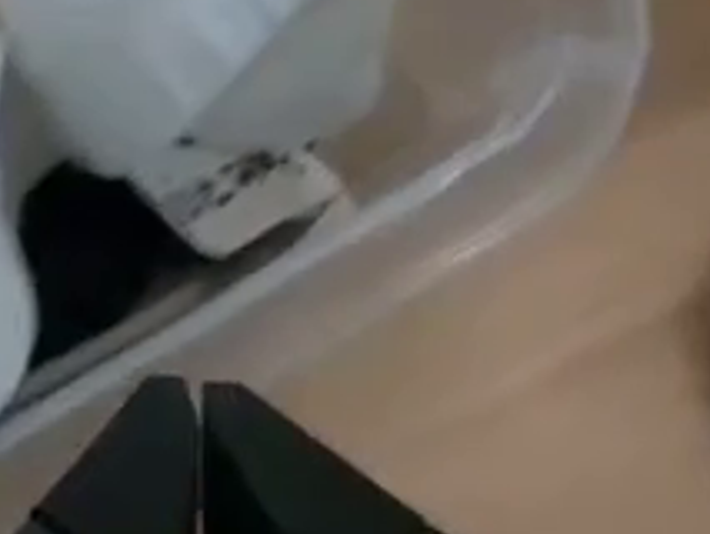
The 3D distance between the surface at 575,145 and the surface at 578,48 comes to 2.8 centimeters.
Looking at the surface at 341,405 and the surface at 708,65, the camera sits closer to the surface at 341,405.
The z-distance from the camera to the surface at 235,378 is 28.2 centimeters.
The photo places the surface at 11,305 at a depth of 14.8 centimeters.
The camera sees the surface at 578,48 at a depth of 32.2 centimeters.
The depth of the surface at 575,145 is 31.8 centimeters.
